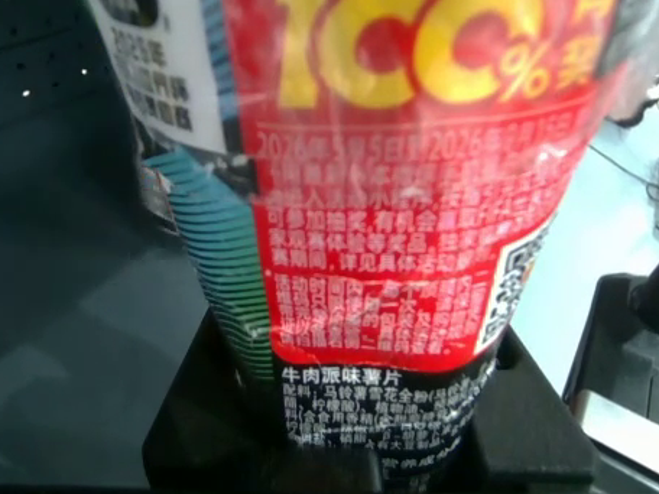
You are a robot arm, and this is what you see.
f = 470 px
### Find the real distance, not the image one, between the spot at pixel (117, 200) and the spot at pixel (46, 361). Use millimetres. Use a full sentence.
The straight-line distance between the spot at pixel (117, 200) and the spot at pixel (46, 361) is 119 millimetres.

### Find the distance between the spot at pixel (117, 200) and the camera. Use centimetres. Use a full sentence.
In camera coordinates, the spot at pixel (117, 200) has a depth of 30.7 centimetres.

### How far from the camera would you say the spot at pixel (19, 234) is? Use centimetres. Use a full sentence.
Along the camera's viewing axis, the spot at pixel (19, 234) is 26.6 centimetres out.

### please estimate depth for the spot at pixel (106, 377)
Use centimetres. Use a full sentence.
The spot at pixel (106, 377) is at a depth of 23.2 centimetres.

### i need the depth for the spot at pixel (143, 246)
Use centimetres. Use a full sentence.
Measured from the camera, the spot at pixel (143, 246) is 29.2 centimetres away.

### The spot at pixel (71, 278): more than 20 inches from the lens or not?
No.

